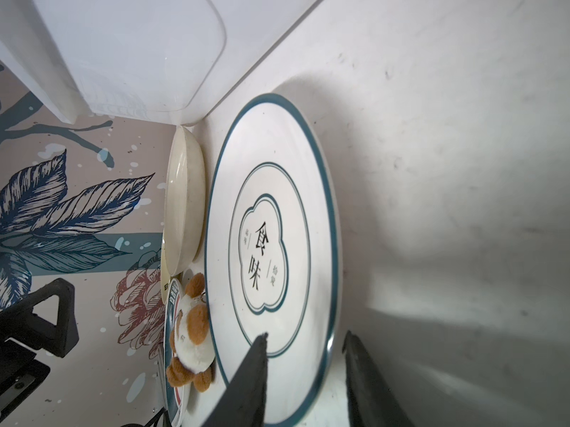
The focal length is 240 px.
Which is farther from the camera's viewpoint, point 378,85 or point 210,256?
point 210,256

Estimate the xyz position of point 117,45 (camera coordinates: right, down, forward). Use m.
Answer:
(-0.103, -0.098, 0.157)

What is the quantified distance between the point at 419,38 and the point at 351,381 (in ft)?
0.35

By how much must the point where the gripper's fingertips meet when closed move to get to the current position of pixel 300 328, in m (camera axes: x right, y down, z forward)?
(0.000, 0.006, 0.028)

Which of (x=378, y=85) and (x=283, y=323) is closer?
(x=378, y=85)

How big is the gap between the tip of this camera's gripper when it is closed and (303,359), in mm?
26

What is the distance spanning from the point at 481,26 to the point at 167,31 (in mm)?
155

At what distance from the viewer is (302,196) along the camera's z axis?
124mm

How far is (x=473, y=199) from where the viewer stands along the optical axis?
0.201 feet

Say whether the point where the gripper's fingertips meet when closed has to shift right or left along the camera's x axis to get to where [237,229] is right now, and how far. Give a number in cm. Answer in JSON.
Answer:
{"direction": "left", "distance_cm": 4.7}

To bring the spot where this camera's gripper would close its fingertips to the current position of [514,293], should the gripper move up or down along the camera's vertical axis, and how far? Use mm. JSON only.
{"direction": "up", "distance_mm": 30}

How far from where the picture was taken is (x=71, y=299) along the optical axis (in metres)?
0.24

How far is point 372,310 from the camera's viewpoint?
9.1cm

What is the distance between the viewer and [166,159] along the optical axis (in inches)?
25.64

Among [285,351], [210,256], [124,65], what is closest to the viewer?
[285,351]

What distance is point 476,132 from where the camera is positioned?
0.198 ft

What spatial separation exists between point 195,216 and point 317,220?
0.23 meters

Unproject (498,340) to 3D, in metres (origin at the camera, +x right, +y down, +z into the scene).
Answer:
(0.055, 0.031, 0.057)

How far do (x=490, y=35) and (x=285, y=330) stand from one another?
14.1 centimetres

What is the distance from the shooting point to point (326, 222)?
0.284 ft

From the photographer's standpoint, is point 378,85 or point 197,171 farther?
point 197,171

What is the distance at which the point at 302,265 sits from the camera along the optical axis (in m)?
0.12

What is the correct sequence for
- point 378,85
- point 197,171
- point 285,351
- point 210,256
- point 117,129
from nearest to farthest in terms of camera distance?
point 378,85, point 285,351, point 210,256, point 197,171, point 117,129

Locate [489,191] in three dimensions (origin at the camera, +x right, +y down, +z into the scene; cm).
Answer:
(5.4, -0.5, 5.8)

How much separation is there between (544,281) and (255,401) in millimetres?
81

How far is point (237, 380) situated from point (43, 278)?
690 millimetres

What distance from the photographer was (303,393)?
10.1 cm
